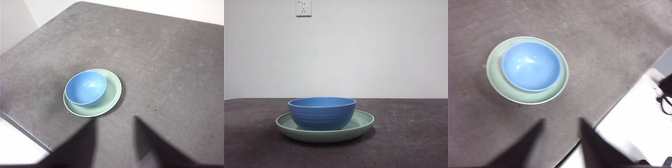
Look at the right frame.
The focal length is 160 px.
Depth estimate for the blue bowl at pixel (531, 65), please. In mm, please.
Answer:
Depth: 425 mm.
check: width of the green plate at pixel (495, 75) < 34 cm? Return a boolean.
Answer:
true
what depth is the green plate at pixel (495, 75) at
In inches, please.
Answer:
Roughly 15.0 in.
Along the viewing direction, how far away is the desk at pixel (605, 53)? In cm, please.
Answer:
Looks like 52.2 cm.
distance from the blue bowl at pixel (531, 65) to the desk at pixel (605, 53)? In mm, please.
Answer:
Straight line: 250 mm.
